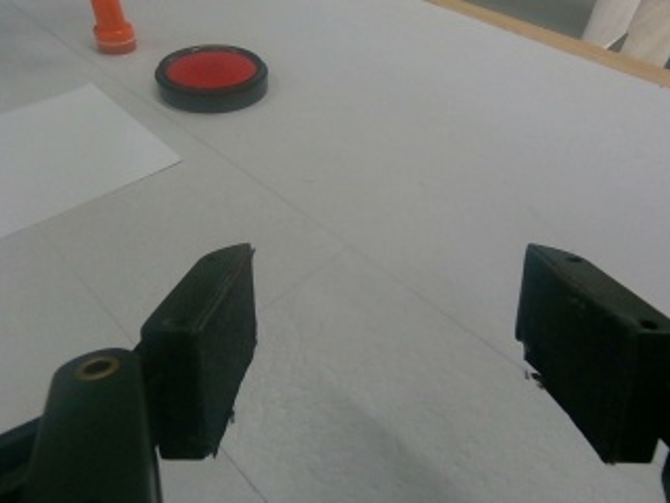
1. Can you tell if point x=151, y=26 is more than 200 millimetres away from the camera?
Yes
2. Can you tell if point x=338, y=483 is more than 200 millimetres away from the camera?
No
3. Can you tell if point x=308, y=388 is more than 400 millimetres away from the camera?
No
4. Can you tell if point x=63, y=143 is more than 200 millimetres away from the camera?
Yes
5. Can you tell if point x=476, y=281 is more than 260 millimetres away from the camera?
No
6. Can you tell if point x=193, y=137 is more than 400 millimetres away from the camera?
No
